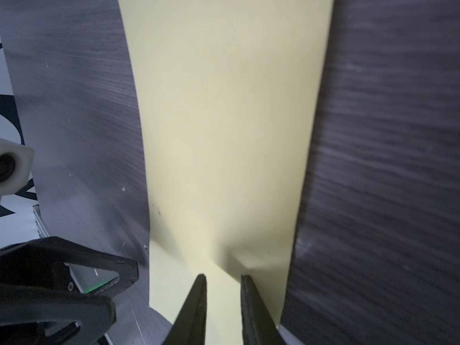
<question>In the wrist camera, up or down from the end effector centerline, how far is the paper at (x=229, y=148)? (in cm) Digits only. Positive means down.</question>
<answer>-5.9</answer>
<question>The paper at (x=229, y=148), left or right of the fingertips, and how much? (in cm) Digits only. Use signs: + is left.</question>
<answer>-0.3</answer>
<question>How far does the hand need to go straight ahead to be even with the paper at (x=229, y=148)? (in cm) Digits only.</question>
<answer>1.6</answer>
